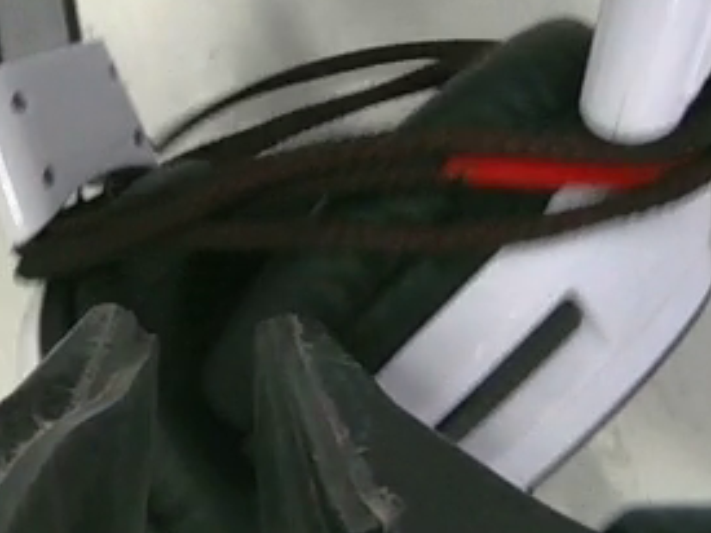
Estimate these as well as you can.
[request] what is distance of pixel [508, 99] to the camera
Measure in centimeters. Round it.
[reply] approximately 18 cm
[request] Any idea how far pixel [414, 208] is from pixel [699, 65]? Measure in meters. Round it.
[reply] approximately 0.05 m
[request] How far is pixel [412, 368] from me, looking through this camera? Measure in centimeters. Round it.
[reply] approximately 18 cm
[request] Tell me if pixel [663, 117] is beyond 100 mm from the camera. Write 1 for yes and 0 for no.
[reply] 1
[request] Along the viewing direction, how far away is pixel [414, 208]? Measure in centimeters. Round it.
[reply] approximately 18 cm
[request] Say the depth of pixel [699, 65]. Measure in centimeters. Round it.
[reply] approximately 17 cm
